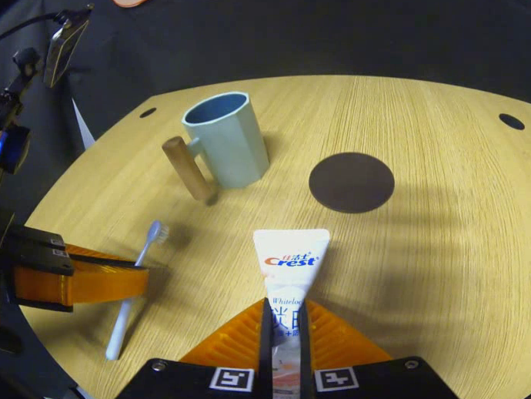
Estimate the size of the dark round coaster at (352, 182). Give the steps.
Physical span ≈ 9.6 cm
Edge pixels: (308, 182), (393, 182)
Span in pixels = 393 − 308 = 85 px
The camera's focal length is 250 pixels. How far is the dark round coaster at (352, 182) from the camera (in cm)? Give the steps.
Distance from the camera = focal length × physical span / span in pixels = 250 × 9.6 / 85 = 28.2 cm
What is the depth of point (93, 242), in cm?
27.8
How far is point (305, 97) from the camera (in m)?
0.440
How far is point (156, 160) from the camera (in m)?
0.381
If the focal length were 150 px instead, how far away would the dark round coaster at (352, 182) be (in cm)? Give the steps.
Distance from the camera = focal length × physical span / span in pixels = 150 × 9.6 / 85 = 16.9 cm
